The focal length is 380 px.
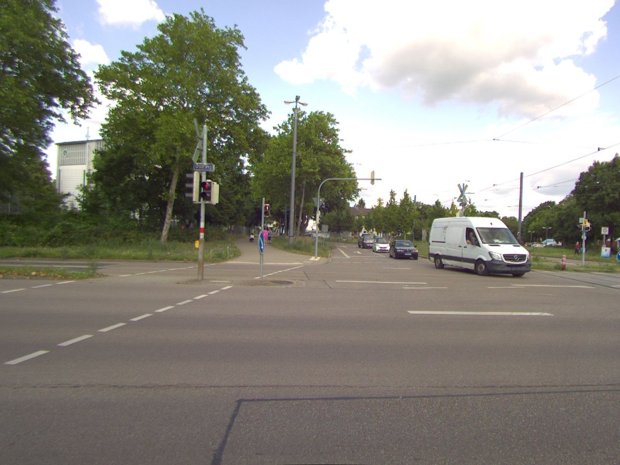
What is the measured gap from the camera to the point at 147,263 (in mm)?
16064

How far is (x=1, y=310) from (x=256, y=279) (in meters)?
5.76

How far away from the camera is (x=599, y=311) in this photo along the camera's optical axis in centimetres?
752

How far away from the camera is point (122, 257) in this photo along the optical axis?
61.5 feet

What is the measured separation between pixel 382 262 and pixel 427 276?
303 inches

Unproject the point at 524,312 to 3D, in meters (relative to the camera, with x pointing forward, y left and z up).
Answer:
(7.31, -4.22, -1.50)

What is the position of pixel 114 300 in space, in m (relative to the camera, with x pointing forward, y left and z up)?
(7.57, 3.79, -1.27)

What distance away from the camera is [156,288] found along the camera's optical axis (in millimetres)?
9124

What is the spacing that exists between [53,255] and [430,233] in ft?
61.4

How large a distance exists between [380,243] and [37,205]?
29.3m

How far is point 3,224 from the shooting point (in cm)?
2357

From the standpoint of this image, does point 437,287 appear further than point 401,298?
Yes

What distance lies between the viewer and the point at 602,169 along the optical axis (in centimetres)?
4410

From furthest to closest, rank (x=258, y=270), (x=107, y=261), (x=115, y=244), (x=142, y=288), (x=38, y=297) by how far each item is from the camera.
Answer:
1. (x=115, y=244)
2. (x=107, y=261)
3. (x=258, y=270)
4. (x=142, y=288)
5. (x=38, y=297)

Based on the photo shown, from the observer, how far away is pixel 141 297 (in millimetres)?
7887

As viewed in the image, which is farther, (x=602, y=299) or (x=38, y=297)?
(x=602, y=299)

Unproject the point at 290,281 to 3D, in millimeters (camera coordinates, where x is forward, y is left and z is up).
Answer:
(10919, 559, -1334)

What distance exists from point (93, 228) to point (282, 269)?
17309 millimetres

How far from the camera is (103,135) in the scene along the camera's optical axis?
70.2 ft

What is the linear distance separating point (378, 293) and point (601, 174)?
48410 millimetres

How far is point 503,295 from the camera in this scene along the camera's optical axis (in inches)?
374

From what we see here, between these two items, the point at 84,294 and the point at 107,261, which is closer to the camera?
the point at 84,294

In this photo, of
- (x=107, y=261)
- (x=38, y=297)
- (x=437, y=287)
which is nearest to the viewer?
(x=38, y=297)
